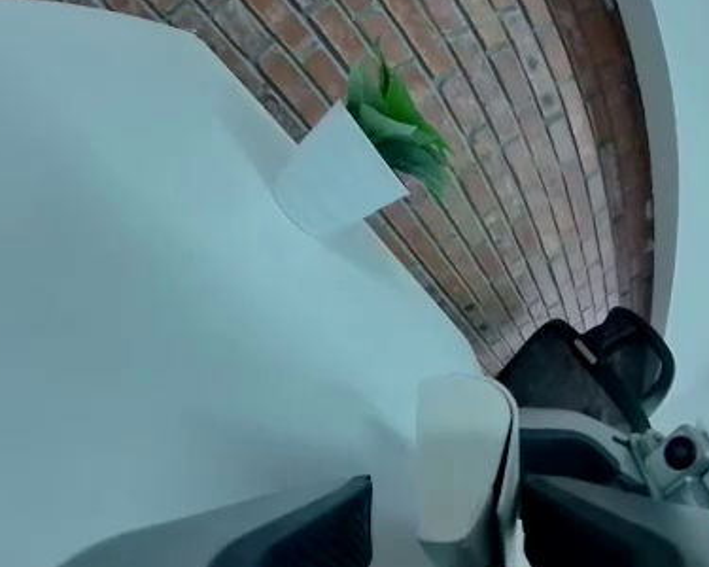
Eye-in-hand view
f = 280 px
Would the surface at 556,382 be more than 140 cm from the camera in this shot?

no

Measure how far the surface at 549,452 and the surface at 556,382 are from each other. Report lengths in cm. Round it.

61 cm

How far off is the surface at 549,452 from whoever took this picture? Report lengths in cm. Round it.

11 cm

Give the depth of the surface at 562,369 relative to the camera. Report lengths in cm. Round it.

56 cm

